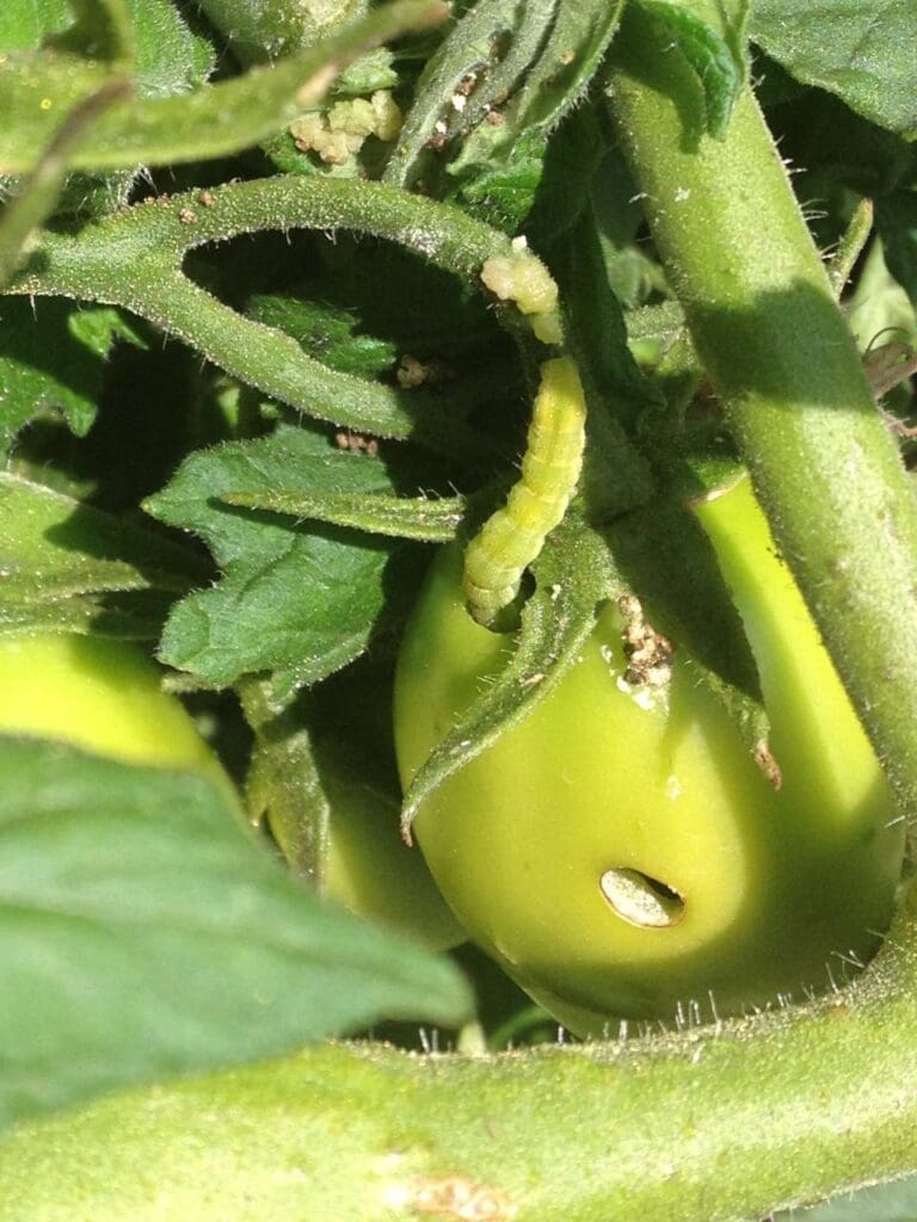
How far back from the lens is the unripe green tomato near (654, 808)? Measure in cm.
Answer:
It's about 21.7cm away.
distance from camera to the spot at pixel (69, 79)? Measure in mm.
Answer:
179mm, roughly.
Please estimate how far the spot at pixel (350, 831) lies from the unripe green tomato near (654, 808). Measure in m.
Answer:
~0.043m
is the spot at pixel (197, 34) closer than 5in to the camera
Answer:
nope
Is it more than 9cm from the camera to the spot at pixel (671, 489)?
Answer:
yep
